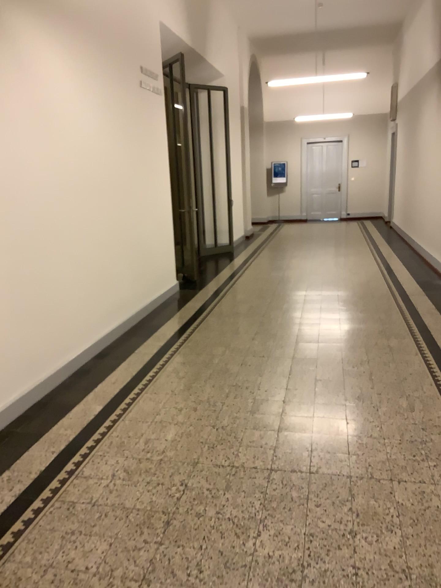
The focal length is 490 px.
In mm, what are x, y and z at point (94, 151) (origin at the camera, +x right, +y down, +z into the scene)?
(-1114, -1208, 4391)

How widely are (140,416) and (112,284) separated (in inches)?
72.7

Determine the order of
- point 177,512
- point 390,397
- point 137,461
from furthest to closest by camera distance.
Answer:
1. point 390,397
2. point 137,461
3. point 177,512

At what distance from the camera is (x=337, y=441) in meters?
2.81

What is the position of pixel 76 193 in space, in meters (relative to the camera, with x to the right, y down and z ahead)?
(-1.19, -0.78, 4.08)

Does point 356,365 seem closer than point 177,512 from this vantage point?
No

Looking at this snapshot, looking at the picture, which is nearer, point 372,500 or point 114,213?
point 372,500

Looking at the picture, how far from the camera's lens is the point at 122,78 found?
16.2 feet

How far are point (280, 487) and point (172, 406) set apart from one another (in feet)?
3.64

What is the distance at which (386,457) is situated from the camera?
2633 mm

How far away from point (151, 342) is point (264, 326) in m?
1.14

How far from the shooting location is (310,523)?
7.08ft

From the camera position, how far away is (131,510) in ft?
7.56

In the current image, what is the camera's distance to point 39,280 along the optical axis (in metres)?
3.55

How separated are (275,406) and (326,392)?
1.34 feet

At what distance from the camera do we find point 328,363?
12.9ft

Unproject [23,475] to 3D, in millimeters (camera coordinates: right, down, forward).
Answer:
(-1035, 990, 2602)

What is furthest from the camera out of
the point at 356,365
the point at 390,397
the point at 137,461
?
the point at 356,365

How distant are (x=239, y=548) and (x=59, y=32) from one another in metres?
3.77

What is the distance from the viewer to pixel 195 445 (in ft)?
9.26

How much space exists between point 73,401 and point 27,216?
4.36 feet

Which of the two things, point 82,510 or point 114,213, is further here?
point 114,213

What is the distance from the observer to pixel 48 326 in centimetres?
367
